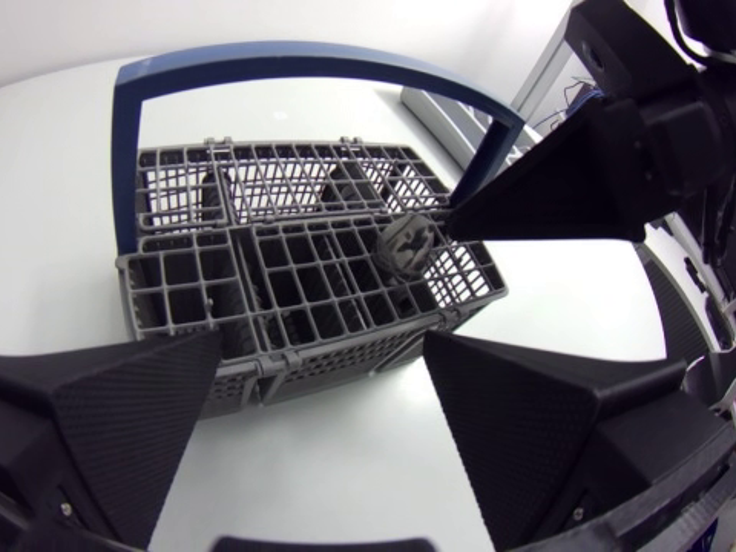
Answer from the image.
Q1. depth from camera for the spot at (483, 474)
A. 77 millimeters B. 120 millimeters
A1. A

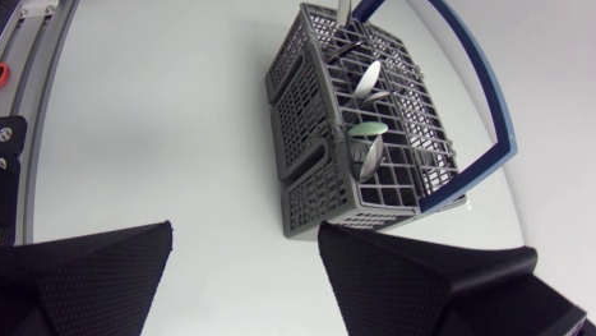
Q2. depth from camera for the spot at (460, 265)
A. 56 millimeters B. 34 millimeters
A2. A

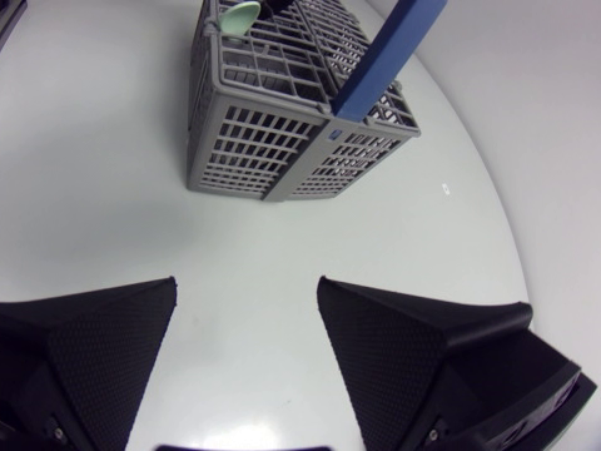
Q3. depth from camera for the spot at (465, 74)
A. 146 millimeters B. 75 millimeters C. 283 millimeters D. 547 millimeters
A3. D

